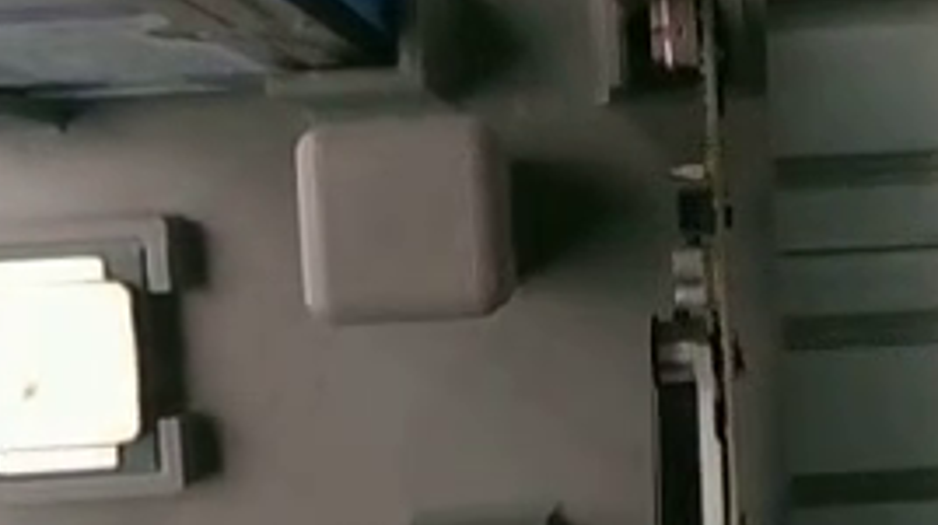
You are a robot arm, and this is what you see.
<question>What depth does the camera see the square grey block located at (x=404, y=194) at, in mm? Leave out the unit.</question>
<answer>194</answer>
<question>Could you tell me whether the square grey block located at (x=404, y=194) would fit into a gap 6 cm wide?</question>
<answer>Yes.</answer>
